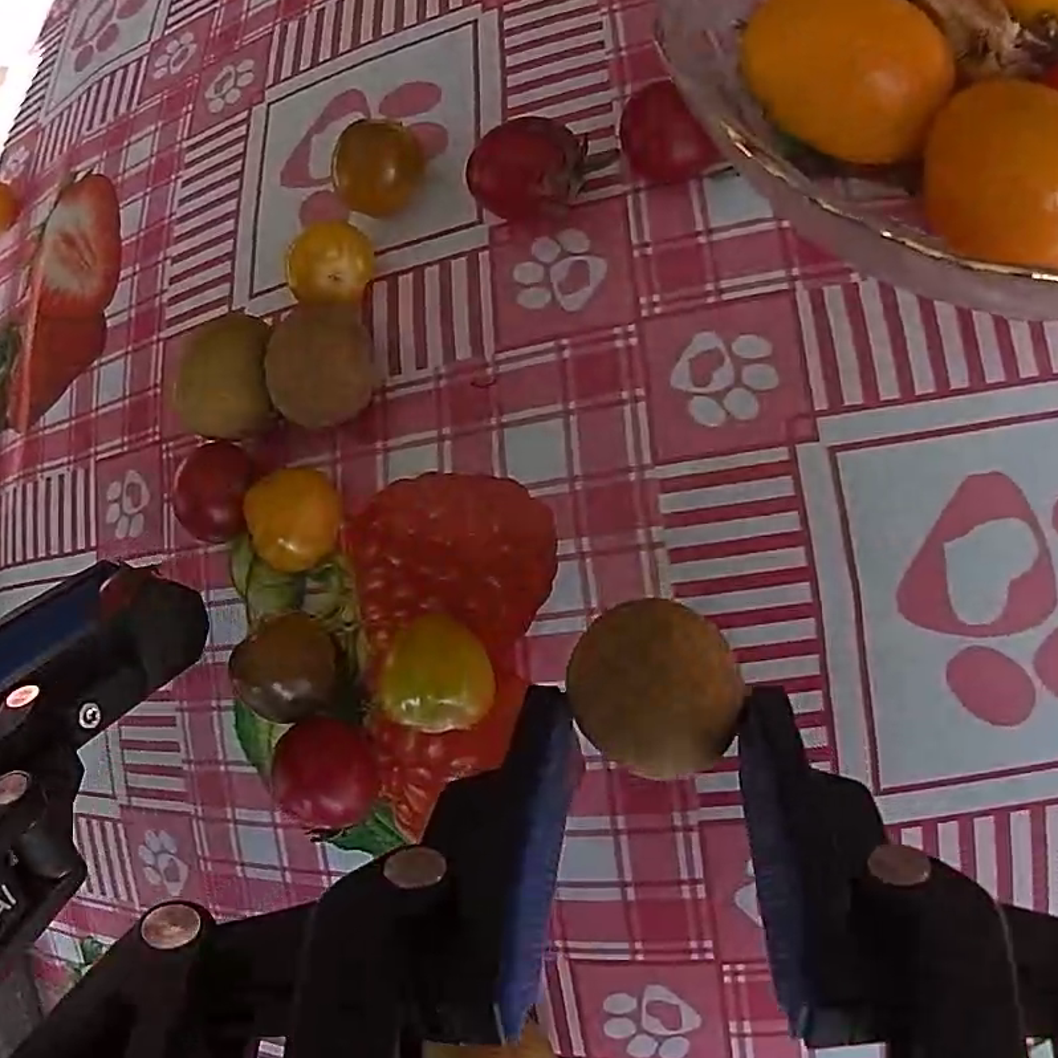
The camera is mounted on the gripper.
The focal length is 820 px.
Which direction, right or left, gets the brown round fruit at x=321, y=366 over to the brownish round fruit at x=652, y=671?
Right
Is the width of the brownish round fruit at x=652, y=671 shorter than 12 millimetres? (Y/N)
N
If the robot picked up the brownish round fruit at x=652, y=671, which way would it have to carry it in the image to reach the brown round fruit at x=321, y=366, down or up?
Up
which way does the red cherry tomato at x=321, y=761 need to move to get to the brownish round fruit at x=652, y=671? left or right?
Right
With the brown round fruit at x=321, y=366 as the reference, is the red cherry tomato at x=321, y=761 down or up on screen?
Down
